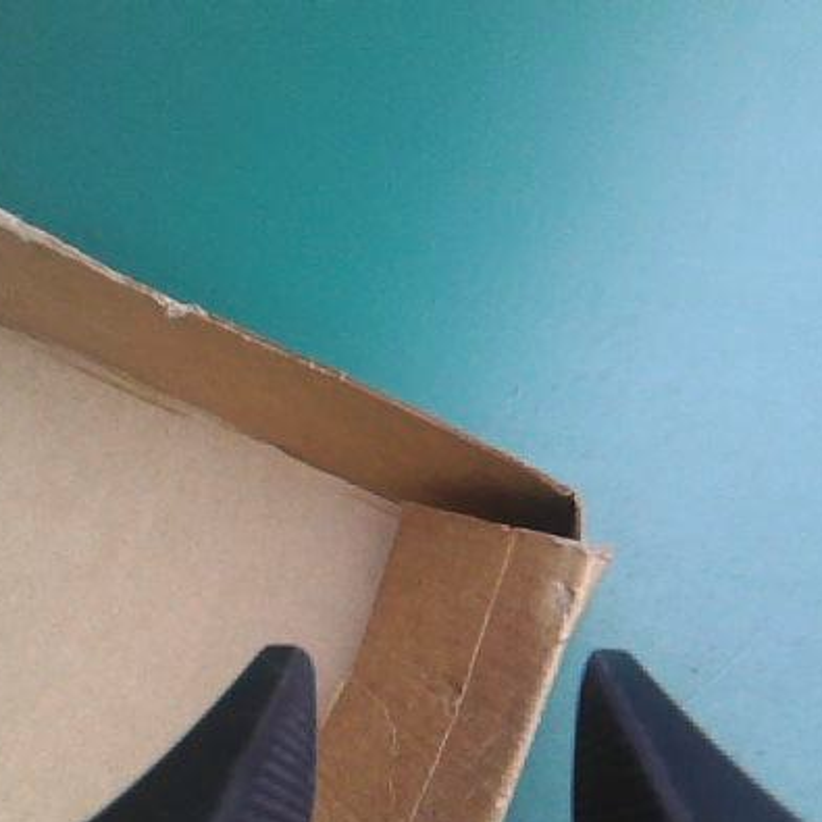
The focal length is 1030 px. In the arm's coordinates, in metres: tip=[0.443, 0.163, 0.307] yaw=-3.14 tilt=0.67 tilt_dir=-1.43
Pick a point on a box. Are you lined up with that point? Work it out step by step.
Box: at (63, 494)
Where the gripper would land if it went straight down: (499, 752)
Gap right in the picture ≈ -0.146 m
Gap up in the picture ≈ 0.080 m
Picture right, in the arm's axes = (cos(yaw), sin(yaw)) = (cos(-3.14), sin(-3.14)) = (-1.000, -0.002)
Picture up, in the arm's axes = (-sin(yaw), cos(yaw)) = (0.002, -1.000)
Move = gap right · picture right + gap up · picture up = -0.146 · (-1.000, -0.002) + 0.080 · (0.002, -1.000) = (0.146, -0.080) m
Goal = tip + move = (0.443, 0.163) + (0.146, -0.080) = (0.589, 0.083) m
Length of the move = √(0.146² + (-0.080)²) = 0.166 m
Lined up (within 0.02 m)? 0.166 ≥ 0.02, so no
